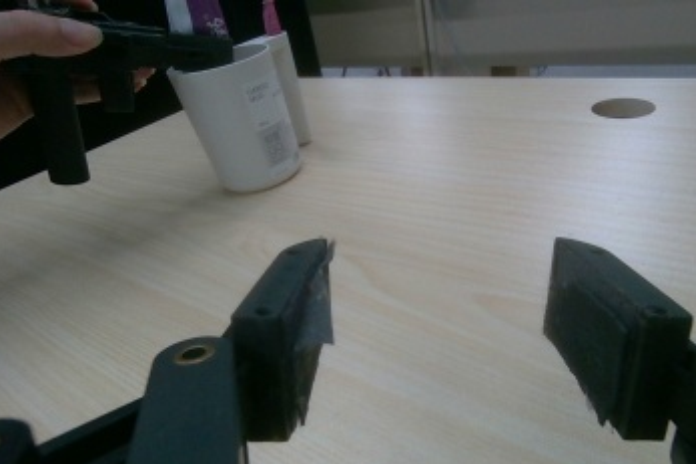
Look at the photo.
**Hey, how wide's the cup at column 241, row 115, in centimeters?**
Approx. 6.9 centimeters

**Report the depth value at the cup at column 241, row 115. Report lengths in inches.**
Approx. 12.3 inches

